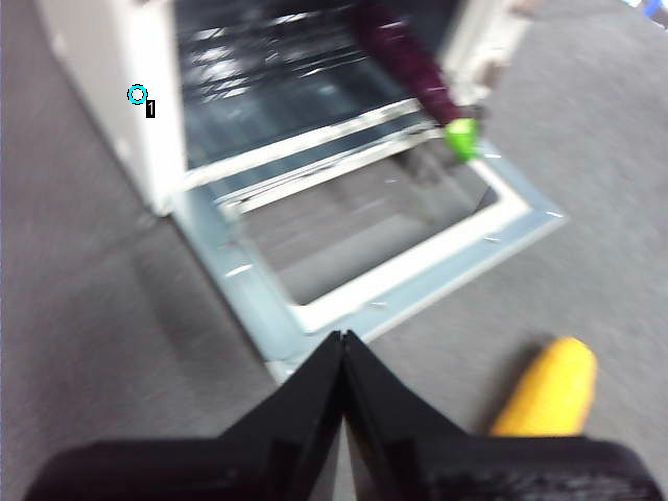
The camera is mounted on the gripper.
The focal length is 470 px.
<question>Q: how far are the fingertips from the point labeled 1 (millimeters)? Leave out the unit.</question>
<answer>209</answer>
